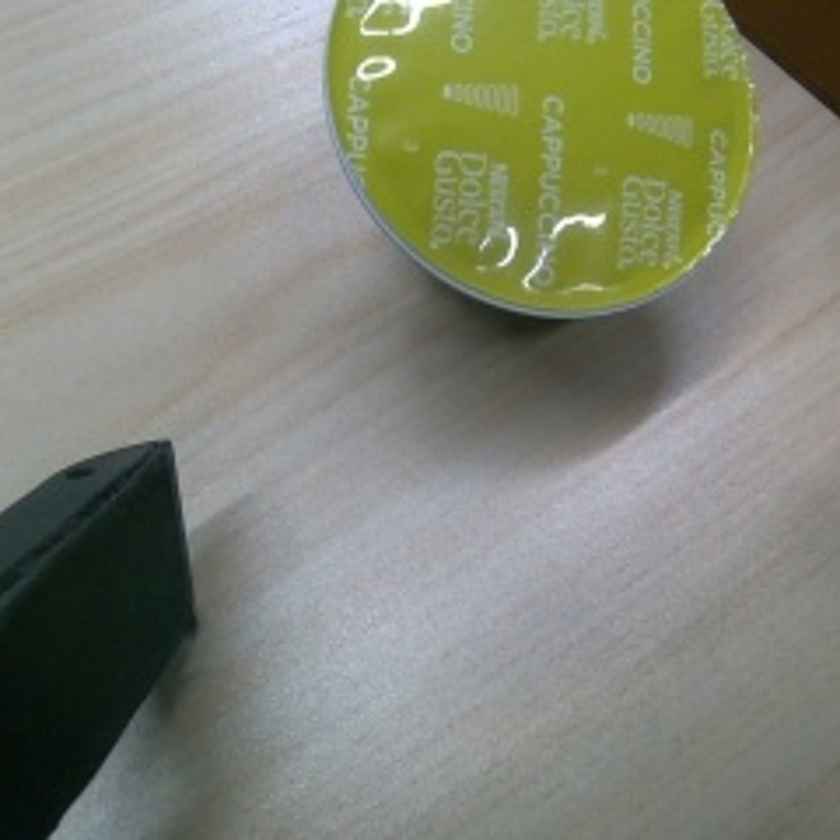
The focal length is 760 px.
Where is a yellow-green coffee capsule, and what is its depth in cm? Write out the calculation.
Position in the image: (544, 117)
Endpoints: (344, 159), (750, 159)
Size in the image = 750 - 344 = 406 px
Actual size ≈ 4.9 cm
Depth = focal length * actual size / size in the image = 760 * 4.9 / 406 = 9.2 cm
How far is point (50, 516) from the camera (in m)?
0.069
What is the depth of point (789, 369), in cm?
11.6
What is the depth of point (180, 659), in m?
0.097
